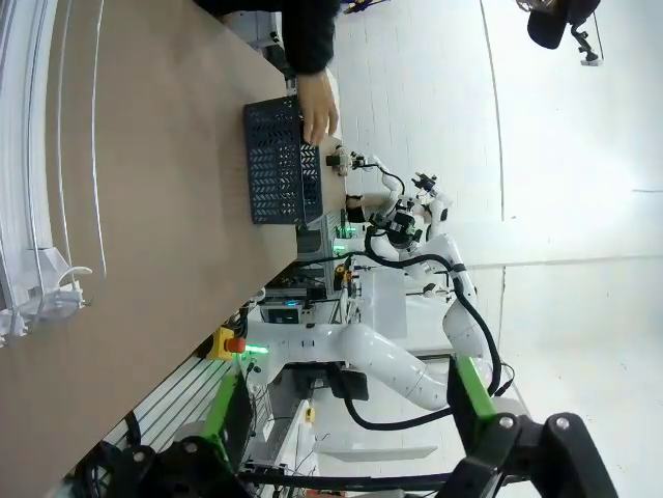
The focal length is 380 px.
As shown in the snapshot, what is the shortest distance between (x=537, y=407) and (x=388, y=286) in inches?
80.21

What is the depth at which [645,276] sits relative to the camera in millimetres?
3647

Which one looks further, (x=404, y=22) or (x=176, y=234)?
(x=404, y=22)

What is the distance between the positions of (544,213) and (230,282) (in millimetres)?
4068

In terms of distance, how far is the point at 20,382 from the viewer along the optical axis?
237mm

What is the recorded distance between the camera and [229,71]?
2.286 ft

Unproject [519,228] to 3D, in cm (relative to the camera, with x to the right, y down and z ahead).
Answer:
(211.1, -29.8, 387.9)

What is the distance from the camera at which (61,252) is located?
1.008 ft

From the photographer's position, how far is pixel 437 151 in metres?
3.92

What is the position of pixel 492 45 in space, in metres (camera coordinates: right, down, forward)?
(1.846, -2.411, 3.588)

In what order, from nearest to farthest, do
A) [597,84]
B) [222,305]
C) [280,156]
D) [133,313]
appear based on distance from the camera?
[133,313], [222,305], [280,156], [597,84]

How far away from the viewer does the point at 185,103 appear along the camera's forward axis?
0.54 metres

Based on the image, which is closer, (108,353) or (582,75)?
(108,353)

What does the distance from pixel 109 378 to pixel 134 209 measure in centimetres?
20.9

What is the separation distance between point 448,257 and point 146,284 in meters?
0.86

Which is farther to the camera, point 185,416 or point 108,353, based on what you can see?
point 185,416

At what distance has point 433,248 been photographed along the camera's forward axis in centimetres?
109.2

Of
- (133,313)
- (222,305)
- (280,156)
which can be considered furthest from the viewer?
(280,156)

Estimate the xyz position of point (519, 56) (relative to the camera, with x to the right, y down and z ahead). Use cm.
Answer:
(216.2, -228.7, 354.6)

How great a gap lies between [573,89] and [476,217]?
2013 millimetres

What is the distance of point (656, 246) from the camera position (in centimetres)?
355.7

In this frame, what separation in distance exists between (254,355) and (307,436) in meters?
0.49

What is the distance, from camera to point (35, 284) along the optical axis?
263 mm
